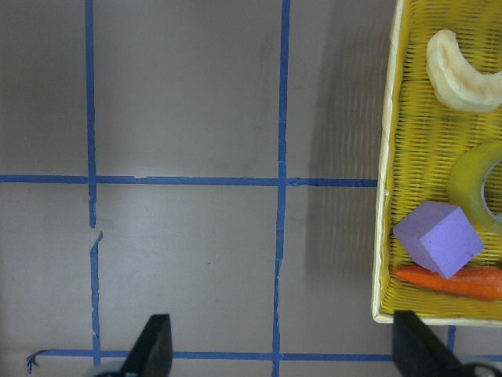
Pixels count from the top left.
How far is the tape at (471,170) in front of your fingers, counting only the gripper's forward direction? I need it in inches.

The tape at (471,170): 10.7 inches.

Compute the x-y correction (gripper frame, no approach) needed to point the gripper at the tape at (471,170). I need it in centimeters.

Move the gripper 24.1 centimeters right and 5.2 centimeters up.

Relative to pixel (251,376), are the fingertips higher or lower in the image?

The fingertips are higher in the image.

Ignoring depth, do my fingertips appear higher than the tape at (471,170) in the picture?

No.

